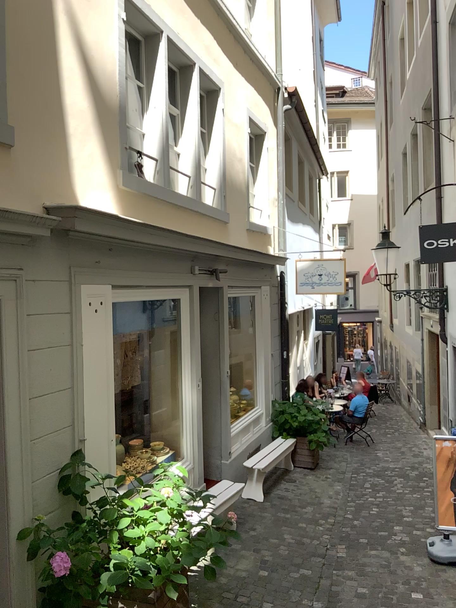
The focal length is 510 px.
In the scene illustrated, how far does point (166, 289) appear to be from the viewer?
4914mm

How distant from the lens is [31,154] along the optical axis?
3.26 meters

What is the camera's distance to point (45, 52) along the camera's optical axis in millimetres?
3375

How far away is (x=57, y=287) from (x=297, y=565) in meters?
3.26

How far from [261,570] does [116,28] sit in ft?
15.8

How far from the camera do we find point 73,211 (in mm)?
3412

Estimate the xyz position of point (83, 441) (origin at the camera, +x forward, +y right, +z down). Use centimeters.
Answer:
(376, -108, 104)

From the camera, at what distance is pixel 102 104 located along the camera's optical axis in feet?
13.3

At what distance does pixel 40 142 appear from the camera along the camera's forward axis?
3.33m

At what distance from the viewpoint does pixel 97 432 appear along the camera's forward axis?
3938 millimetres

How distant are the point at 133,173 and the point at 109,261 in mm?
892

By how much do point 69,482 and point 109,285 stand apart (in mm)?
1520

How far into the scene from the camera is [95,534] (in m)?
3.21

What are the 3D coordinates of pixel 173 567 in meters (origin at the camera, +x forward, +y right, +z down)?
(3.11, -0.34, 1.63)

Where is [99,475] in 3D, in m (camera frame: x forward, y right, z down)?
(3.61, -0.92, 1.23)

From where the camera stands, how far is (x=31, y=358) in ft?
10.6

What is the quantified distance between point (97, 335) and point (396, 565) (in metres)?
3.38
